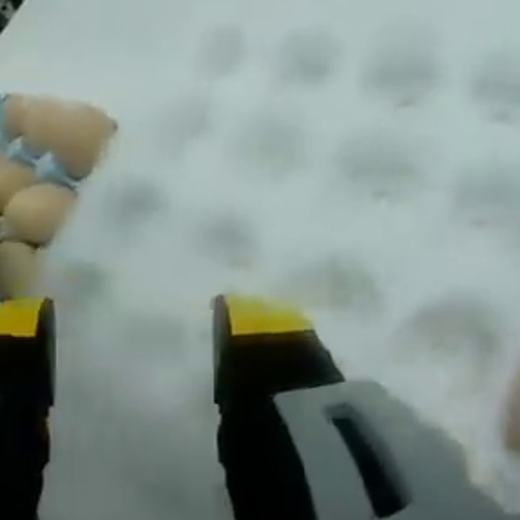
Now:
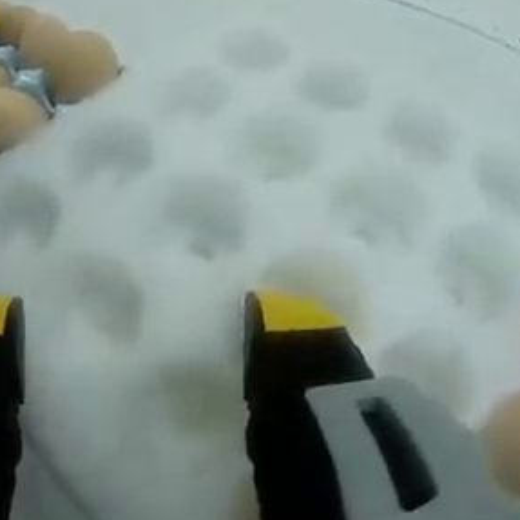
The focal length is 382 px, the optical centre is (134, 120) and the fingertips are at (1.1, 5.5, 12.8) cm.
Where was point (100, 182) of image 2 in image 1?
[132, 240]
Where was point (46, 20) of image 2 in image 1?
[37, 103]
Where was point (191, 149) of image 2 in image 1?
[196, 180]
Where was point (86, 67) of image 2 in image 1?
[86, 137]
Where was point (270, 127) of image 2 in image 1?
[263, 128]
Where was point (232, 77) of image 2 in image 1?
[214, 87]
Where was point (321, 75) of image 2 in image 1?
[294, 48]
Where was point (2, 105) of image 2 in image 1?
[33, 206]
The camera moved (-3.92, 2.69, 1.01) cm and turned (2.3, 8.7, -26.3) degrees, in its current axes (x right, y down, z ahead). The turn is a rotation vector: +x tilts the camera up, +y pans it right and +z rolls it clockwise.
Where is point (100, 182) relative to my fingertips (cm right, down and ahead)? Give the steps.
Match in image 1: (132, 240)
Lens distortion: small
Corrected for the turn = (132, 240) rotated by (-2.3, -8.7, 26.3) degrees = (16, 232)
Disparity in x = 16 - 100 = -84 px
Pixels from centre = 16 - 134 = -118 px
Depth = (focal length * move right - pixels from centre * move ahead) / disparity = (382 * (-3.92) - (-118) * 1.01) / (-84) = (-1497.44 - (-119.18)) / (-84) = -1378.26 / (-84) = 16.4 cm
Right of the camera = (x - centre x) * depth / focal length = (100 - 134) * 16.4 / 382 = -1.5 cm
Down from the camera = (y - centre y) * depth / focal length = (182 - 120) * 16.4 / 382 = 2.7 cm
Offset = (right, down, depth) - fingertips = (-1.5, 2.7, 16.4) - (1.1, 5.5, 12.8) = (-2.6, -2.8, 3.6) cm
If I closed now, would that point be between the fingertips? no
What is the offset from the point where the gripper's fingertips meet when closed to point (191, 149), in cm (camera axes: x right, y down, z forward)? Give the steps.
Match in image 1: (196, 180)
Lens distortion: small
Corrected for the turn = (196, 180) rotated by (-2.3, -8.7, 26.3) degrees = (103, 203)
Disparity in x = 103 - 191 = -88 px
Pixels from centre = 103 - 134 = -31 px
Depth = (focal length * move right - pixels from centre * move ahead) / disparity = (382 * (-3.92) - (-31) * 1.01) / (-88) = (-1497.44 - (-31.31)) / (-88) = -1466.13 / (-88) = 16.7 cm
Right of the camera = (x - centre x) * depth / focal length = (191 - 134) * 16.7 / 382 = 2.5 cm
Down from the camera = (y - centre y) * depth / focal length = (149 - 120) * 16.7 / 382 = 1.3 cm
Offset = (right, down, depth) - fingertips = (2.5, 1.3, 16.7) - (1.1, 5.5, 12.8) = (1.4, -4.2, 3.9) cm
If I closed now, would that point be between the fingertips? no
